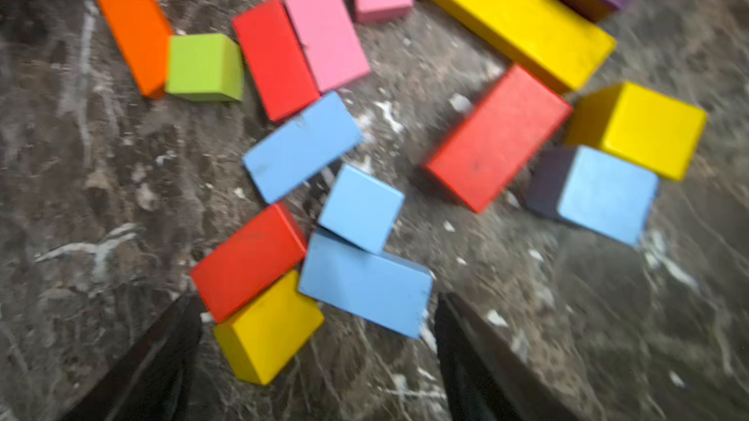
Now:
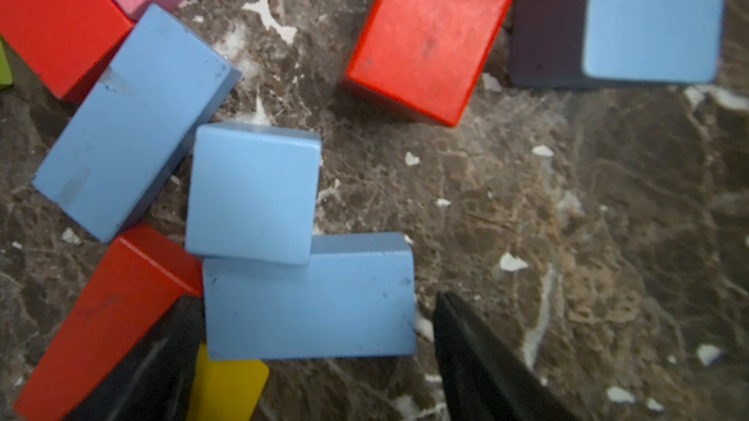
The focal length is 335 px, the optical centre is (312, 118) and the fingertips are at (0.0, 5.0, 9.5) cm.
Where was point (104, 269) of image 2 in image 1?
[261, 217]
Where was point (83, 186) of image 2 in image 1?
[266, 170]
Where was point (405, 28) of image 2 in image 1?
[465, 152]
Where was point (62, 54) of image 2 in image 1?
[279, 99]
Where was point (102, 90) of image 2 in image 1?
[293, 124]
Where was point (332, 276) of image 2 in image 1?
[382, 271]
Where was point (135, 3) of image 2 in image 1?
[325, 87]
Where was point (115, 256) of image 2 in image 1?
[270, 213]
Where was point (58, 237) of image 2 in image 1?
[232, 190]
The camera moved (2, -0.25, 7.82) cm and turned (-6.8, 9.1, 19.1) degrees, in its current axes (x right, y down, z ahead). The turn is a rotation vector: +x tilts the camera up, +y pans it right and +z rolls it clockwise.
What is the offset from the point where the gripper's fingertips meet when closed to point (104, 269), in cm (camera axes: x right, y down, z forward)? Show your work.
Match in image 1: (261, 217)
Lens distortion: small
Corrected for the turn = (261, 217) rotated by (6.8, -9.1, -19.1) degrees = (237, 198)
Shift in x = 237 − 104 = 133 px
Pixels from centre = 237 − 312 = -75 px
Depth = (focal length × move right − pixels from centre × move ahead) / shift = (335 × 2 − (-75) × 7.82) / 133 = (670 − (-586.5)) / 133 = 1256.5 / 133 = 9.4 cm
Right of the camera ≈ -5.9 cm
Down from the camera ≈ 4.0 cm
From the fingertips = (right, down, depth) − fingertips = (-5.9, 4.0, 9.4) − (0.0, 5.0, 9.5) = (-5.9, -1.0, -0.1) cm
Is that point where the fingertips would close? no
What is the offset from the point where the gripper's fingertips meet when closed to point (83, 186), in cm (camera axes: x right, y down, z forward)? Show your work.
Match in image 1: (266, 170)
Lens distortion: small
Corrected for the turn = (266, 170) rotated by (6.8, -9.1, -19.1) degrees = (226, 153)
Shift in x = 226 − 83 = 143 px
Pixels from centre = 226 − 312 = -86 px
Depth = (focal length × move right − pixels from centre × move ahead) / shift = (335 × 2 − (-86) × 7.82) / 143 = (670 − (-672.52)) / 143 = 1342.52 / 143 = 9.4 cm
Right of the camera = (x − centre x) × depth / focal length = (83 − 312) × 9.4 / 335 = -6.4 cm
Down from the camera = (y − centre y) × depth / focal length = (186 − 118) × 9.4 / 335 = 1.9 cm
From the fingertips = (right, down, depth) − fingertips = (-6.4, 1.9, 9.4) − (0.0, 5.0, 9.5) = (-6.4, -3.1, -0.1) cm
Is that point where the fingertips would close? no
